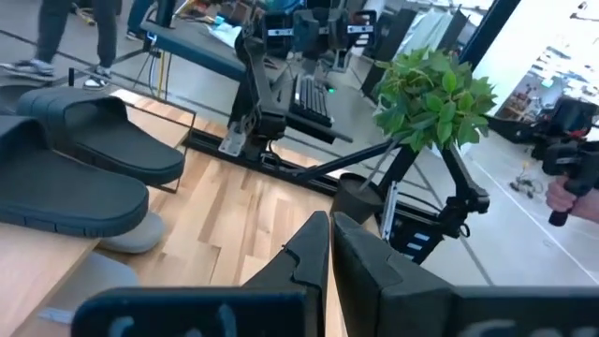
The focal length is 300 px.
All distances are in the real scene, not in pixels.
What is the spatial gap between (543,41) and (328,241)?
14.574 feet

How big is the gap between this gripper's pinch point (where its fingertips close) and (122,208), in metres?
0.254

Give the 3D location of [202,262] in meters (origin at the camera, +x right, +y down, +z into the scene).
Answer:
(-0.160, 0.146, 0.487)

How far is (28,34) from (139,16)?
101.01 inches

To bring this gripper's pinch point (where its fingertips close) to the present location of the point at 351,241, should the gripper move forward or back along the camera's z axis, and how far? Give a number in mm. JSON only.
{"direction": "back", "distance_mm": 30}

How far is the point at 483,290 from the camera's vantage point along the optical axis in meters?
0.035

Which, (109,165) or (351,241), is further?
(109,165)

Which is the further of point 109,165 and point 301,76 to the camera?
point 301,76

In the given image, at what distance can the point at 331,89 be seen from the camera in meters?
1.452

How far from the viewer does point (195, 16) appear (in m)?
1.192

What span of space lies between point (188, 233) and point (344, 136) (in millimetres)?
684

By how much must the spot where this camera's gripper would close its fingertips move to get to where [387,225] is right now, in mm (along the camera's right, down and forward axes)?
(207, 118, 667)

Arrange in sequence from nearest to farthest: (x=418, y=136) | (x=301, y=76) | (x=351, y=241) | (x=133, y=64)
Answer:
1. (x=351, y=241)
2. (x=418, y=136)
3. (x=301, y=76)
4. (x=133, y=64)

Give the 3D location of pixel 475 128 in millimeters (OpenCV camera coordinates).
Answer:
(299, -74, 518)

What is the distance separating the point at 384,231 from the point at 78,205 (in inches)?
25.73

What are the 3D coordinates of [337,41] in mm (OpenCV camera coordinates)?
(54, -201, 468)

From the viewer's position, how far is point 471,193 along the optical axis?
2.558 feet

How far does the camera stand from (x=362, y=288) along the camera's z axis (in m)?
0.068

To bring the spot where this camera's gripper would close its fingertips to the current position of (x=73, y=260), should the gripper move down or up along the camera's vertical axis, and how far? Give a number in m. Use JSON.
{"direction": "down", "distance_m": 0.058}

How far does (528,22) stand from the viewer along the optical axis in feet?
10.841

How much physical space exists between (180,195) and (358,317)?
0.579 metres

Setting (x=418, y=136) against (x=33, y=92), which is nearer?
(x=33, y=92)

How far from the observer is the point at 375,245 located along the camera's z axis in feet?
0.249

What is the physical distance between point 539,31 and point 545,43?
5.89 inches

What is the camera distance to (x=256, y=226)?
1.997ft

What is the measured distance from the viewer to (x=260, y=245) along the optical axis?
56.8cm

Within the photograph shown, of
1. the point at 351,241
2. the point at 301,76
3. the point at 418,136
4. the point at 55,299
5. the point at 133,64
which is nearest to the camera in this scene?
the point at 351,241
